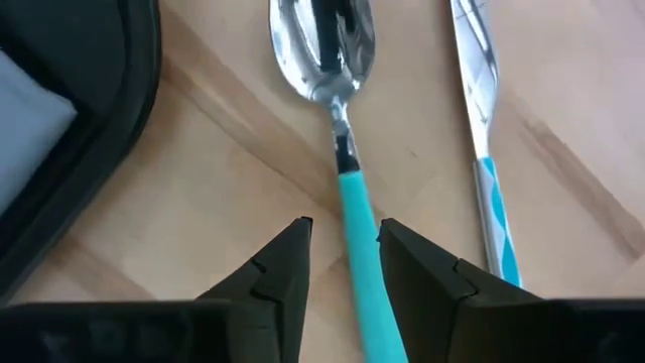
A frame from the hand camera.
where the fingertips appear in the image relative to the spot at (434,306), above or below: above
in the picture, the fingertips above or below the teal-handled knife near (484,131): below
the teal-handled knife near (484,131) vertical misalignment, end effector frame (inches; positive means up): 1
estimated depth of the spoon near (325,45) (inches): 5
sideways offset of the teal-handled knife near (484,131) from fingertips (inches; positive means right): 2
